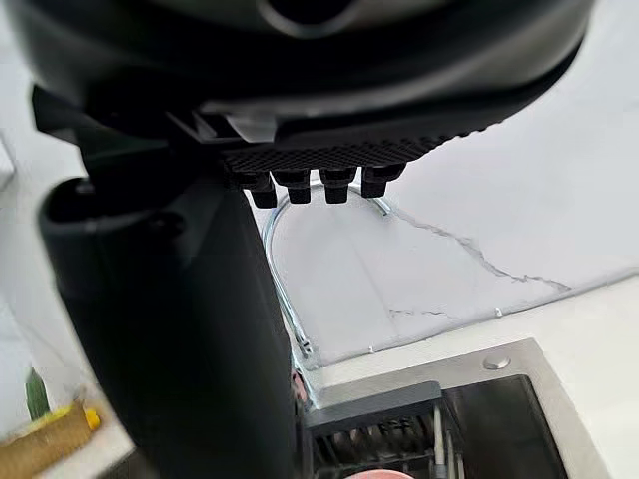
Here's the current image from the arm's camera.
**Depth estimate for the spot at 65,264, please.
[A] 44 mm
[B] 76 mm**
A

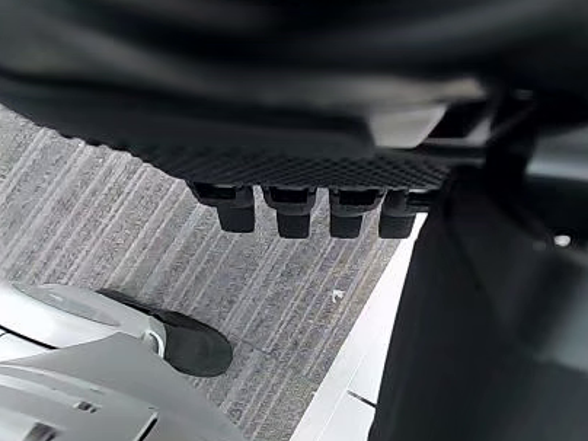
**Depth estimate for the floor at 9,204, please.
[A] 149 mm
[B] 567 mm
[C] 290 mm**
B

